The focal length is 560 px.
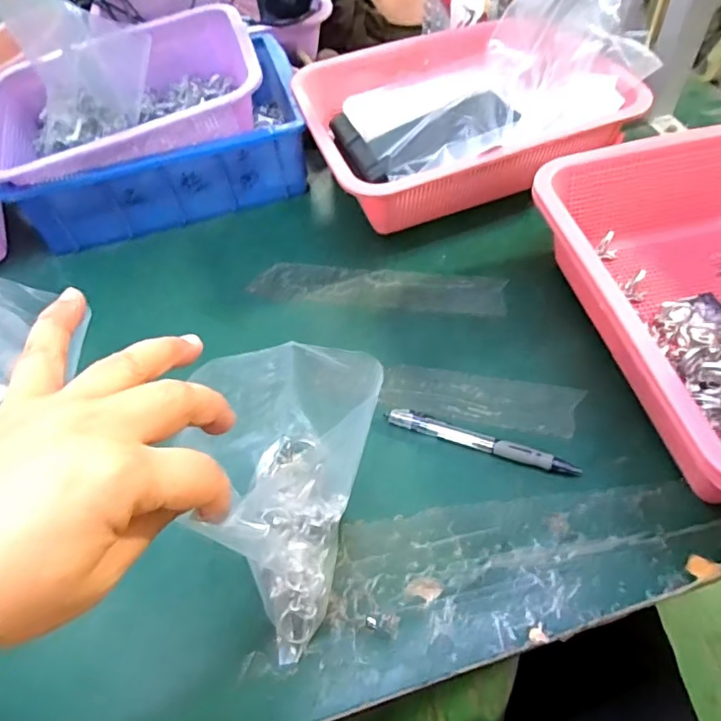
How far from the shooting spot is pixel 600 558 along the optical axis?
350mm

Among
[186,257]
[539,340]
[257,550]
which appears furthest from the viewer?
[186,257]

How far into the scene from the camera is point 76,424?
186 millimetres

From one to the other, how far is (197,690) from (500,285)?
0.378 metres

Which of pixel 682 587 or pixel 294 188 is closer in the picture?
pixel 682 587

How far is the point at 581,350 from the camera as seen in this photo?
43.8 centimetres

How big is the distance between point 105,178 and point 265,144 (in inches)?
5.99

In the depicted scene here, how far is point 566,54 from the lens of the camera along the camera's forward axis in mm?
521

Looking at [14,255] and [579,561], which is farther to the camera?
[14,255]

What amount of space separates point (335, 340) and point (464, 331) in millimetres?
108

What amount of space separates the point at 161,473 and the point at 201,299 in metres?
0.341

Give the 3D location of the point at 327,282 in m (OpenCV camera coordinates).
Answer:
(-0.031, -0.072, 0.515)

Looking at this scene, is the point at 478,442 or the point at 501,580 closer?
the point at 501,580

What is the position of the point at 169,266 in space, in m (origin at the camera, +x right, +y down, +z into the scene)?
(-0.185, -0.091, 0.541)

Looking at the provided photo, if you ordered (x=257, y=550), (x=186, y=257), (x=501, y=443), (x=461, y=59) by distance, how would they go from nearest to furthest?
(x=257, y=550) → (x=501, y=443) → (x=186, y=257) → (x=461, y=59)

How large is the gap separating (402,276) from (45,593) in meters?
0.397

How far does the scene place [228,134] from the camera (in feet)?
1.775

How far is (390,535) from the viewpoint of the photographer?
0.370 metres

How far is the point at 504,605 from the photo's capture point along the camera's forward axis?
0.339 metres

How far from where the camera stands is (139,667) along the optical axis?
0.336 metres

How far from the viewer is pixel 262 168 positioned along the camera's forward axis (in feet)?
1.838

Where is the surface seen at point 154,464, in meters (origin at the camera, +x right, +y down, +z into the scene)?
(-0.071, 0.036, 0.192)

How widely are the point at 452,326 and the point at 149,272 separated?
293 mm
